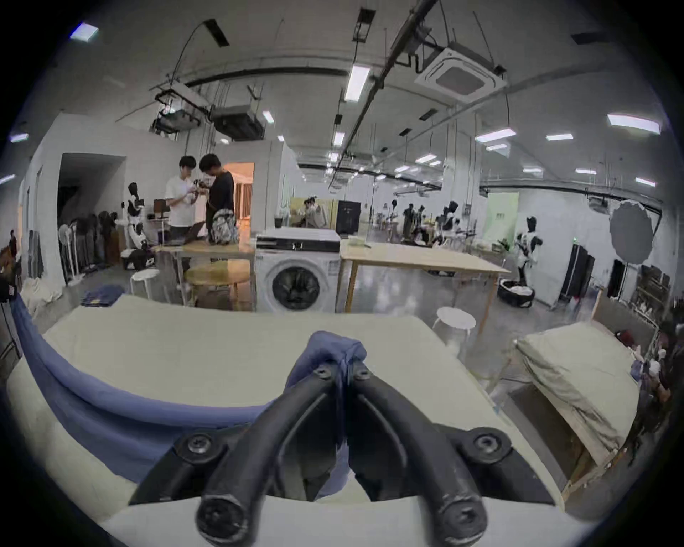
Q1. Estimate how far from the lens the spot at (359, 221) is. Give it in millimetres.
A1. 7977 mm

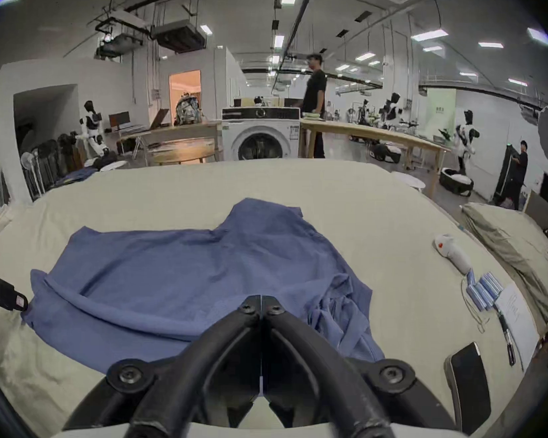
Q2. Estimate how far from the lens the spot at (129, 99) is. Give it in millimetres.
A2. 3940 mm

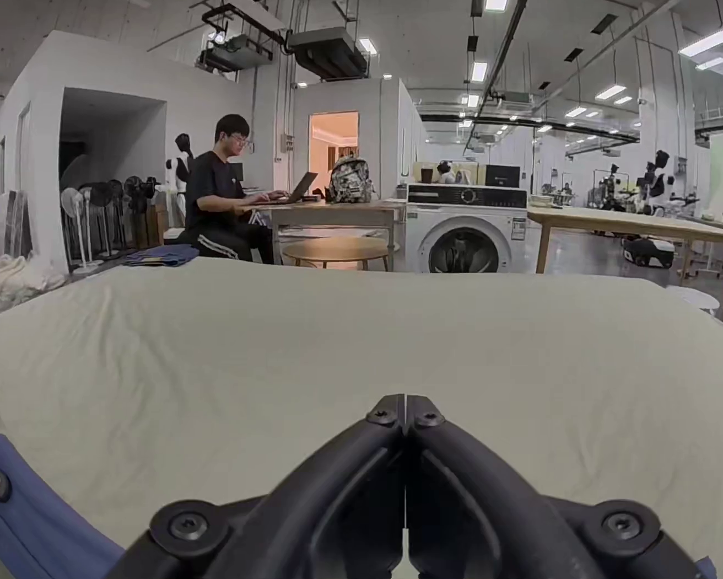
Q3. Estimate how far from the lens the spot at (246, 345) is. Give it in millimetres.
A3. 566 mm

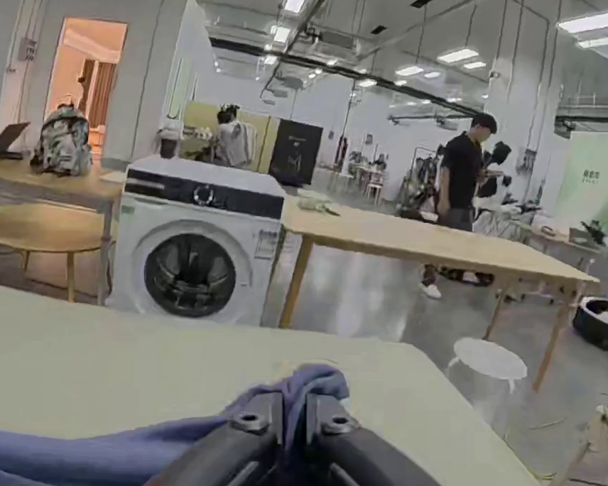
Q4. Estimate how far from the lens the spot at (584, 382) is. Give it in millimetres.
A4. 2306 mm

